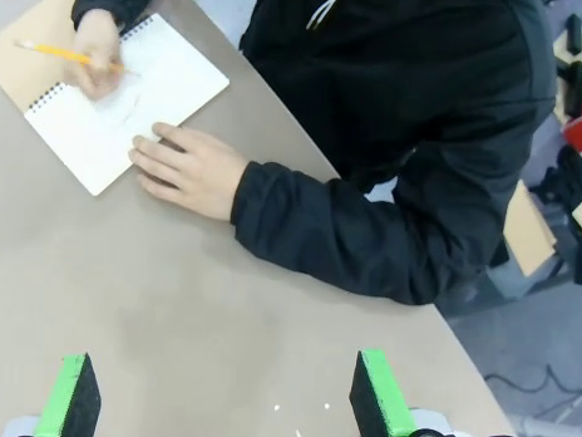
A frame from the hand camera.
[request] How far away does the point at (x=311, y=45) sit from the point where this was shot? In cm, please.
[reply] I'd estimate 51.3 centimeters.
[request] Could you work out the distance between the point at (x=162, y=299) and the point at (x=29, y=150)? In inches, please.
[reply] Roughly 9.3 inches in a straight line.
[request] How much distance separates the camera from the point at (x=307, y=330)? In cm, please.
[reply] Maybe 49.1 centimeters.
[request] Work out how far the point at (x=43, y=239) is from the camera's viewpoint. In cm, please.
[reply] Around 44.9 centimeters.
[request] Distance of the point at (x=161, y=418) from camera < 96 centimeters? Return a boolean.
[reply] true
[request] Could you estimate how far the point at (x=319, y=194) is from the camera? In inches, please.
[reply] About 18.3 inches.
